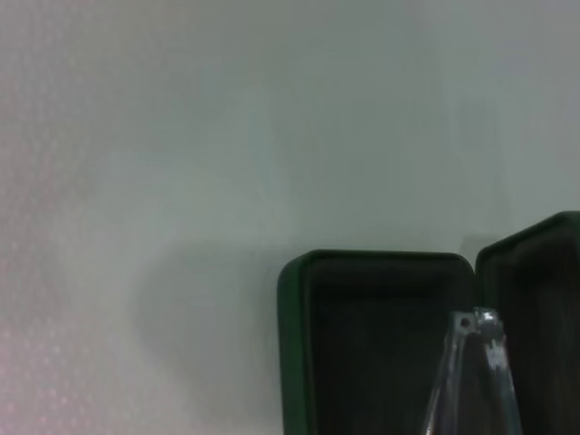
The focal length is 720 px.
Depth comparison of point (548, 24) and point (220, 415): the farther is point (548, 24).
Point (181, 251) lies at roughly two hundred thirteen millimetres from the camera.
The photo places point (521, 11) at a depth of two hundred ninety-seven millimetres.
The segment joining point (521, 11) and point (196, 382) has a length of two hundred one millimetres.
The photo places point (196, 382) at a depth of two hundred five millimetres.
